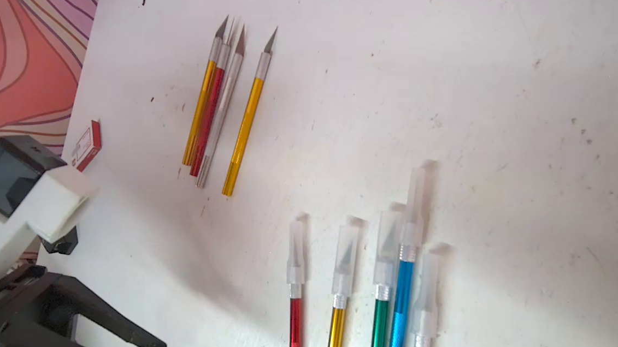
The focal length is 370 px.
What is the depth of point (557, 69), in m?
0.176
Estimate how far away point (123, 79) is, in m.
0.465
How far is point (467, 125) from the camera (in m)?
0.199
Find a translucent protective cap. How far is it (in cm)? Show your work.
Position in the image: (343, 254)
Edges: (340, 294), (350, 225)
Size in pixels = sqrt((350 - 340)**2 + (294 - 225)**2) = 70 px
Physical size ~ 4.0 cm
Depth = focal length * physical size / size in pixels = 370 * 4.0 / 70 = 21.1 cm
